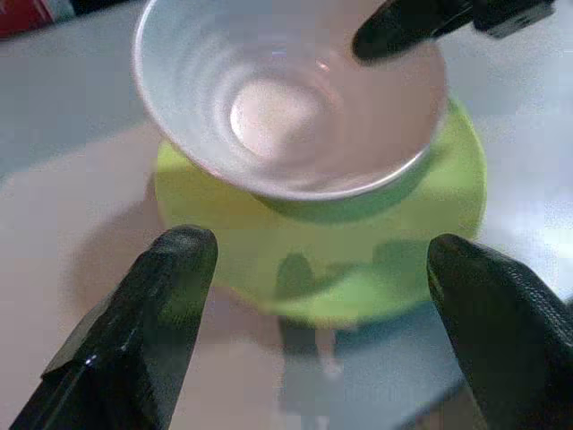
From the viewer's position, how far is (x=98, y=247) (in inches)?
8.88

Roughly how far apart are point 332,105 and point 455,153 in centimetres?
8.2

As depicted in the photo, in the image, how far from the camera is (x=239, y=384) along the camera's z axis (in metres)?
0.167

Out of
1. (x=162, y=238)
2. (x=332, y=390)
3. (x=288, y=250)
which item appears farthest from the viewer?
(x=288, y=250)

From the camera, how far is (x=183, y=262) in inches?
3.01

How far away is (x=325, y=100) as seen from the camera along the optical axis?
0.227 metres

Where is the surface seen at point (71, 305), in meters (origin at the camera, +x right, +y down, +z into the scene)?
(-0.122, 0.051, 0.202)

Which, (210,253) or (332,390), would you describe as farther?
(332,390)

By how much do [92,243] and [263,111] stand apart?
134 mm

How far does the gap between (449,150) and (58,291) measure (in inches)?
9.79

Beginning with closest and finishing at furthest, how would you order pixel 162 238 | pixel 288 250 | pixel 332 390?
pixel 162 238 < pixel 332 390 < pixel 288 250

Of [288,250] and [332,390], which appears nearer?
[332,390]

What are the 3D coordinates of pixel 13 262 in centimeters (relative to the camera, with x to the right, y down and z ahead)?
(-17.2, 3.1, 22.6)

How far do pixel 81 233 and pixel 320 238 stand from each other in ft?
0.506

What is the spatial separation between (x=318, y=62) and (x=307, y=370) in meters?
0.177

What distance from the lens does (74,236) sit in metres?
0.234

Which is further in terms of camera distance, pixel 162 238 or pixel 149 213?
pixel 149 213

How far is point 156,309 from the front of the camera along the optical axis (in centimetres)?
6.4

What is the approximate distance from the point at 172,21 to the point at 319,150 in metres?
0.100

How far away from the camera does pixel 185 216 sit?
8.51 inches

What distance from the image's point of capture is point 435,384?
159 millimetres

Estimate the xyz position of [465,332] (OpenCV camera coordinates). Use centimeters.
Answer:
(3.8, 2.6, 8.1)

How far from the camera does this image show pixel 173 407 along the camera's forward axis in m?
0.075
